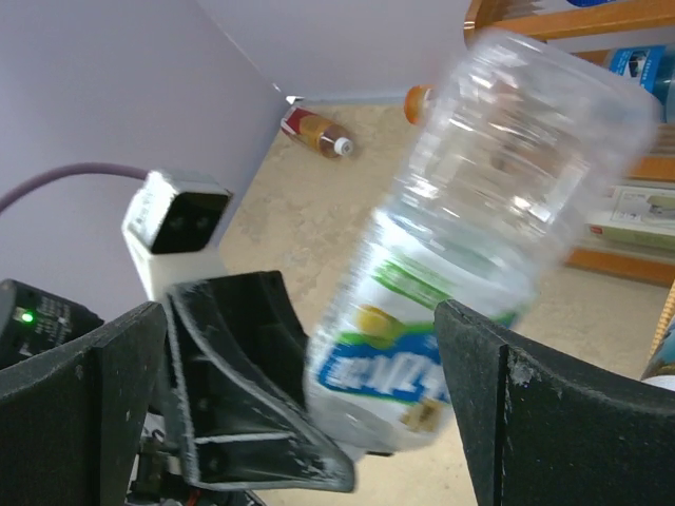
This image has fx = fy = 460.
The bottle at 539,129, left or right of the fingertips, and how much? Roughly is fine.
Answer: Best guess: 7 cm to the right.
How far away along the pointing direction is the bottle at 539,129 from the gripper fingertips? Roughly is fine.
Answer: It's 4 cm.
